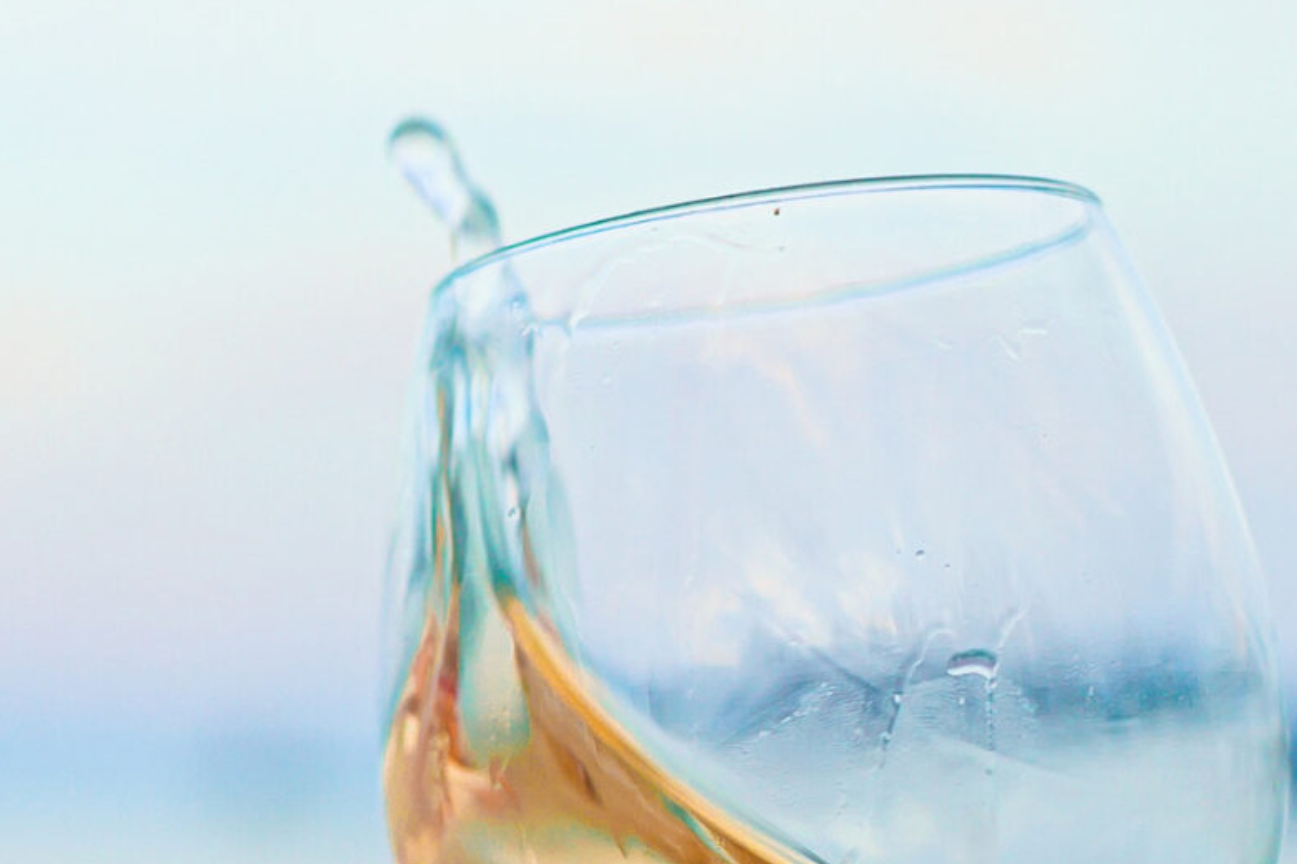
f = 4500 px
What distance separates the glass rim near (777,201) from the camera? Roughly is fine. 18 inches.
Report the depth value at point (1122,771). Roughly is fine. 18 inches.
Depth to point (521,783), please. Roughly is fine. 18 inches.
How far does point (795,743) lie from the point of view of this shot? Roughly is fine. 17 inches.
If I'm looking through this camera, how far away is point (966,631)? Roughly is fine. 17 inches.
Give the 3D distance separating point (966,631) and the glass rim near (777,201). Roughly is fine. 2 inches.
